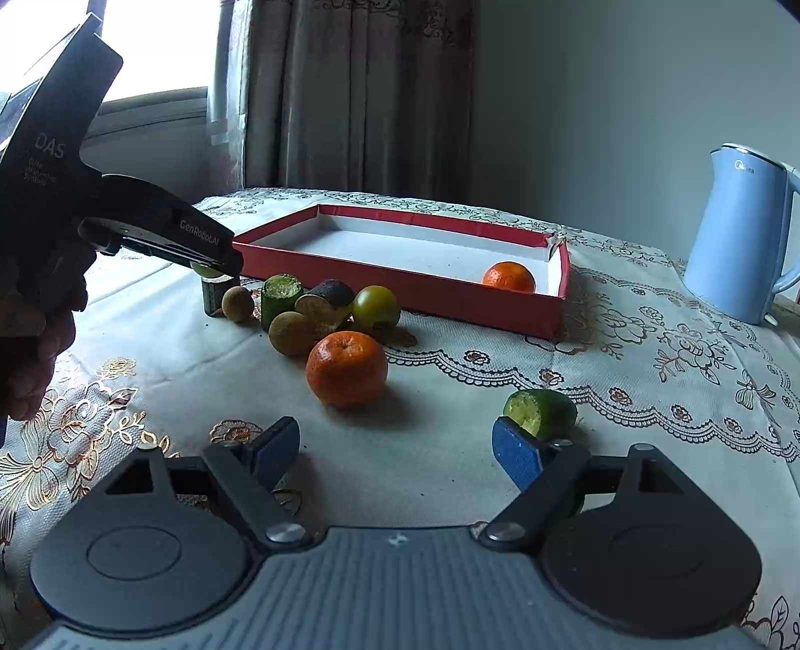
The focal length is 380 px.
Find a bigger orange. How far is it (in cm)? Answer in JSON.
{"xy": [345, 366], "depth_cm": 18.7}
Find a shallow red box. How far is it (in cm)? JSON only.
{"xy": [434, 260], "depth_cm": 39.4}
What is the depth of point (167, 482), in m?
0.070
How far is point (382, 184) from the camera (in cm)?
106.4
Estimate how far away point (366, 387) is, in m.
0.191
